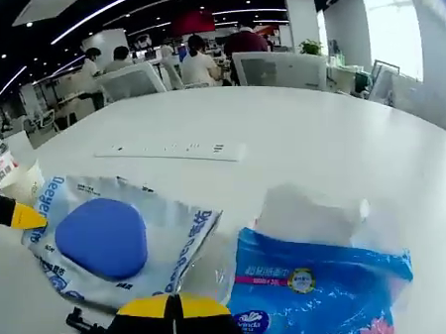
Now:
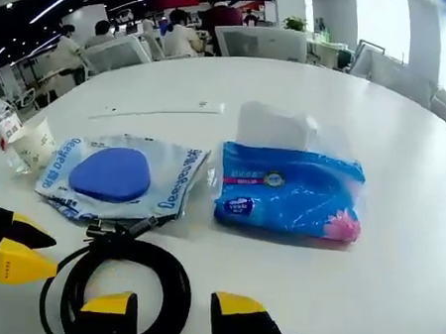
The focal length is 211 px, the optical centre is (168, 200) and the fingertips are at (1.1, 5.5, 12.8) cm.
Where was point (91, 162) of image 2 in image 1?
[79, 215]
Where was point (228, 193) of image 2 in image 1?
[238, 301]
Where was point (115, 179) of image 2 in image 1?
[105, 247]
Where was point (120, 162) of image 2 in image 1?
[111, 221]
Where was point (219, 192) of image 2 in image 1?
[227, 294]
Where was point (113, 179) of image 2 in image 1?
[102, 247]
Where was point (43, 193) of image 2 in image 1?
[31, 249]
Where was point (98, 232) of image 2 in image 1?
[79, 324]
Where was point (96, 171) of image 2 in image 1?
[84, 232]
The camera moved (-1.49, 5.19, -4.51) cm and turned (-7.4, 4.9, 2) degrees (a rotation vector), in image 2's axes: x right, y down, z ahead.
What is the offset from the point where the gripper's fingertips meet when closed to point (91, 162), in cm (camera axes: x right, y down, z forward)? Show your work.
Match in image 1: (79, 215)
Lens distortion: too large to triangulate
Estimated depth ≈ 26.3 cm
Right of the camera ≈ -10.3 cm
Down from the camera ≈ -5.1 cm
Offset = (right, down, depth) - fingertips = (-10.3, -5.1, 26.3) - (1.1, 5.5, 12.8) = (-11.4, -10.6, 13.5) cm
Between the fingers? no
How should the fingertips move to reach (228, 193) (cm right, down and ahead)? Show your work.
Match in image 1: (238, 301)
Lens distortion: too large to triangulate
Estimated depth ≈ 17.2 cm
Right of the camera = (x - centre x) · depth / focal length = (228 - 168) · 17.2 / 211 = 4.9 cm
Down from the camera = (y - centre y) · depth / focal length = (193 - 200) · 17.2 / 211 = -0.6 cm
Offset = (right, down, depth) - fingertips = (4.9, -0.6, 17.2) - (1.1, 5.5, 12.8) = (3.8, -6.1, 4.4) cm
Between the fingers? no
